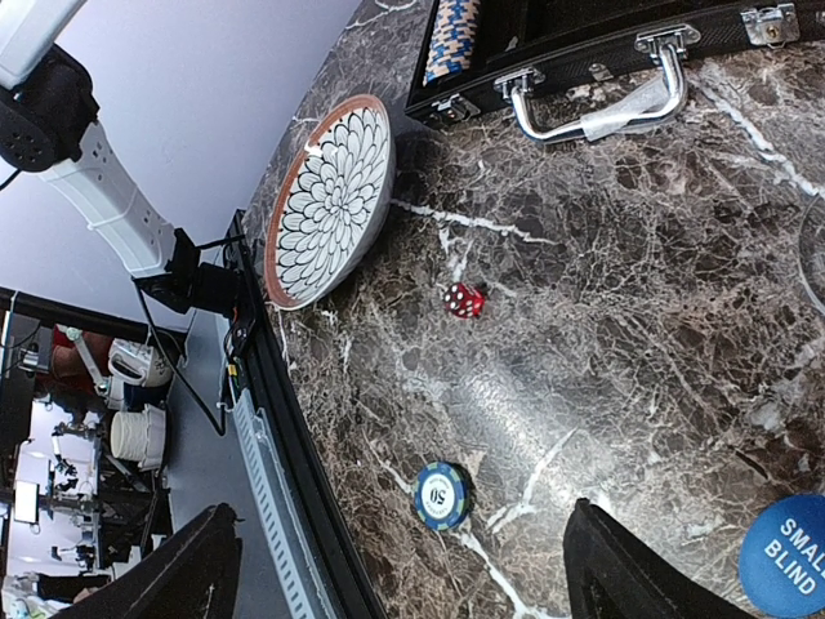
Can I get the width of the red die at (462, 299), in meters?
Looks like 0.022 m.
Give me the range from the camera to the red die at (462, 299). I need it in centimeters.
24.6 cm from the camera.
